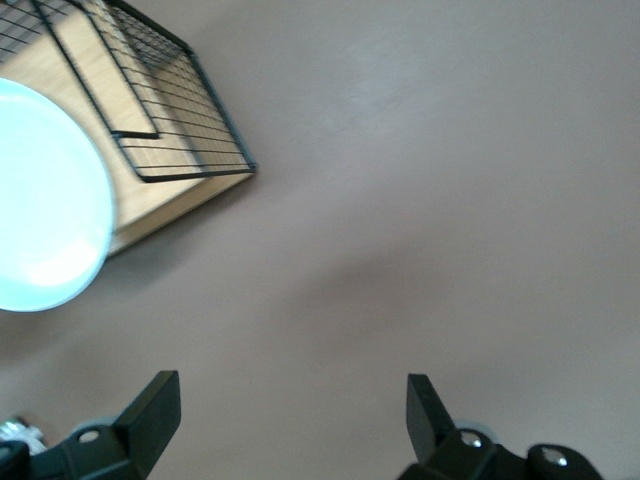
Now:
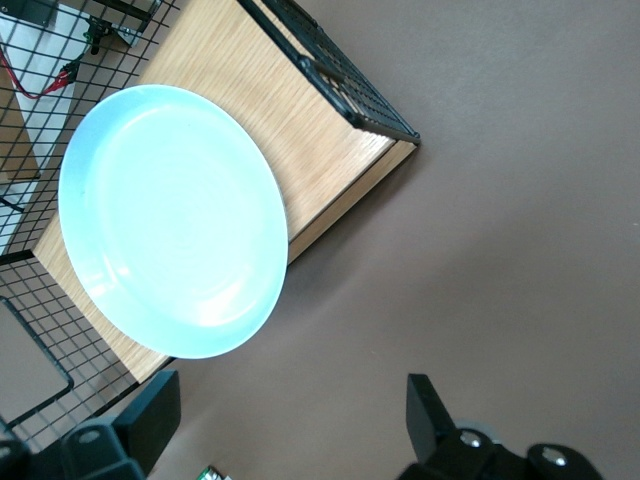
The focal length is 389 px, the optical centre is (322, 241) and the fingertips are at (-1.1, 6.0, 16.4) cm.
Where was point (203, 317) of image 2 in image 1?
[28, 277]
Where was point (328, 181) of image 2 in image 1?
[150, 194]
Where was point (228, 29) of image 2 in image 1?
[91, 57]
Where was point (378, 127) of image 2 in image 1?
[178, 177]
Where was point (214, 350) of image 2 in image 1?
[30, 305]
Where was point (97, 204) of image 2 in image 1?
out of view
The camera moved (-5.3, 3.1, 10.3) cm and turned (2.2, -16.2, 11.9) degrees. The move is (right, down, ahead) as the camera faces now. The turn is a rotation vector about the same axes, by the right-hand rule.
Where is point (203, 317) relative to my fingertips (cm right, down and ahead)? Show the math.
Same point in image 1: (28, 277)
Lens distortion: small, but the parallax is too slight for a reliable depth
Depth ≈ 29.0 cm
Right of the camera = (x - centre x) * depth / focal length = (203 - 322) * 29.0 / 389 = -8.9 cm
Down from the camera = (y - centre y) * depth / focal length = (317 - 241) * 29.0 / 389 = 5.7 cm
From the fingertips = (right, down, depth) - fingertips = (-8.9, 5.7, 29.0) - (-1.1, 6.0, 16.4) = (-7.8, -0.3, 12.6) cm
Between the fingers? no
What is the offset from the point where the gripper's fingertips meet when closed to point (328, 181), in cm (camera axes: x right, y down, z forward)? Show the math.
Same point in image 1: (150, 194)
Lens distortion: small
Corrected for the turn = (150, 194) rotated by (-2.2, 16.2, -11.9) degrees = (265, 235)
Disparity in x = 265 - 328 = -63 px
Pixels from centre = 265 - 322 = -57 px
Depth = (focal length * move right - pixels from centre * move ahead) / disparity = (389 * (-5.3) - (-57) * 10.3) / (-63) = (-2061.7 - (-587.1)) / (-63) = -1474.6 / (-63) = 23.4 cm
Right of the camera = (x - centre x) * depth / focal length = (328 - 322) * 23.4 / 389 = 0.4 cm
Down from the camera = (y - centre y) * depth / focal length = (181 - 241) * 23.4 / 389 = -3.6 cm
From the fingertips = (right, down, depth) - fingertips = (0.4, -3.6, 23.4) - (-1.1, 6.0, 16.4) = (1.5, -9.6, 7.0) cm
Between the fingers? no
